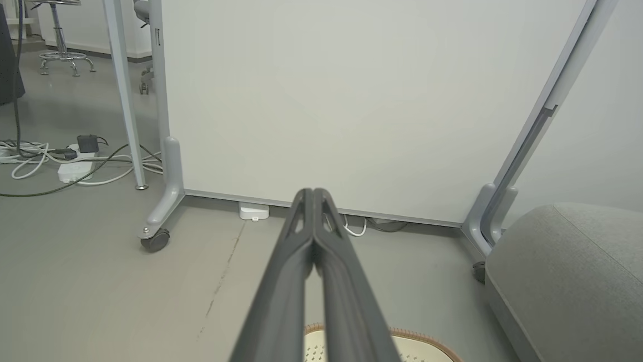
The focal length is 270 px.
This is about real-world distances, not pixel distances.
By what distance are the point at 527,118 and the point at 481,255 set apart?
45.2 cm

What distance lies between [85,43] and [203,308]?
3311 mm

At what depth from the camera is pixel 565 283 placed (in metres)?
0.46

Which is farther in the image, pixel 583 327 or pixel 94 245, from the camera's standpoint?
pixel 94 245

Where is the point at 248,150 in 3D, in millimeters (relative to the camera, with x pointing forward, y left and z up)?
(760, 205, 87)

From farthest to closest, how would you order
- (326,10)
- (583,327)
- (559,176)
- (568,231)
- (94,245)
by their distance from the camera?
(559,176) → (94,245) → (326,10) → (568,231) → (583,327)

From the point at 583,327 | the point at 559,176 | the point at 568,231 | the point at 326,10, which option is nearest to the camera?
the point at 583,327

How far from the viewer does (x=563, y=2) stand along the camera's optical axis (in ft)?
1.92

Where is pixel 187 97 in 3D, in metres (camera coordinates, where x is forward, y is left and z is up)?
(0.684, 0.341, 0.214)

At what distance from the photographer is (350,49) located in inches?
24.92

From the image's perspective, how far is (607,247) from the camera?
44.2 cm

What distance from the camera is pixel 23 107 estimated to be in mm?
1349

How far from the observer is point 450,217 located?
89.4cm

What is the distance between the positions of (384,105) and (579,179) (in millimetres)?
681

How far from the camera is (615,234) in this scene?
457 mm

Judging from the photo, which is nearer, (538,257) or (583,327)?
(583,327)

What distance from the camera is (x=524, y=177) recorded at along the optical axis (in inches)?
32.38

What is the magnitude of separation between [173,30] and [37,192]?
2.261ft

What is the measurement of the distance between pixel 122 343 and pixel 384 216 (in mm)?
723

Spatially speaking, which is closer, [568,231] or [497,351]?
[568,231]

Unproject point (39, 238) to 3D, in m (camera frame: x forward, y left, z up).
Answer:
(0.662, 0.724, -0.148)

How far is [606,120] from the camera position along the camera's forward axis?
0.72 metres

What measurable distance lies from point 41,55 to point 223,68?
258.6 cm
